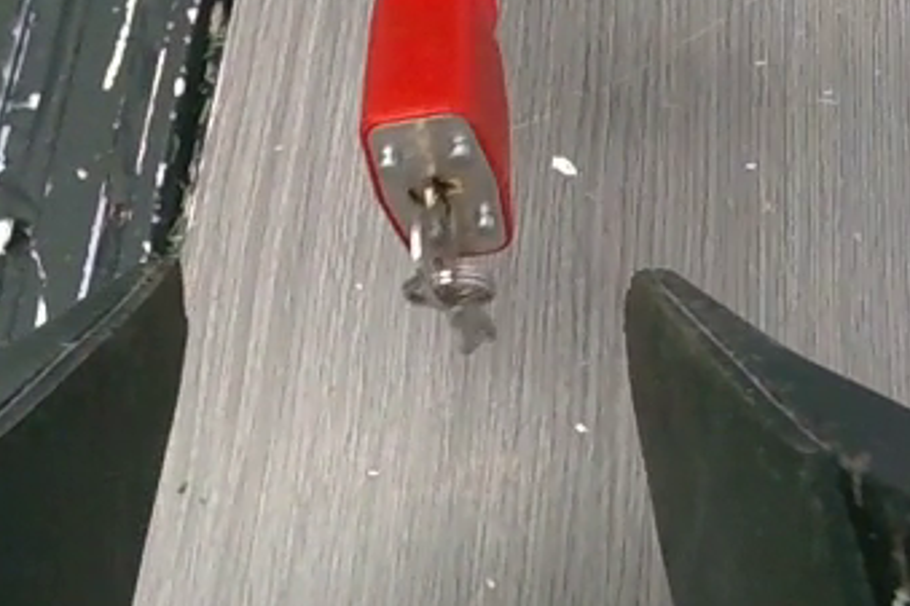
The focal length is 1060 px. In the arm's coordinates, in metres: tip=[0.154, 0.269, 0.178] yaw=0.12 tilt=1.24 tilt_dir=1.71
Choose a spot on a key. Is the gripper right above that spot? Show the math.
Key: at (444, 272)
Spot straight below the gripper: (402, 289)
Offset right in the picture: about 0.006 m
Offset up in the picture: about 0.002 m
Picture right, in the arm's axes = (cos(yaw), sin(yaw)) = (cos(0.12), sin(0.12)) = (0.993, 0.120)
Picture up, in the arm's axes = (-sin(yaw), cos(yaw)) = (-0.120, 0.993)
Move = offset right * picture right + offset up * picture up = 0.006 * (0.993, 0.120) + 0.002 * (-0.120, 0.993) = (0.006, 0.003) m
Target = tip + move = (0.154, 0.269) + (0.006, 0.003) = (0.160, 0.272) m
Length of the move = sqrt(0.006^2 + 0.003^2) = 0.007 m
Lined up (within 0.02 m)? 0.007 < 0.02, so yes
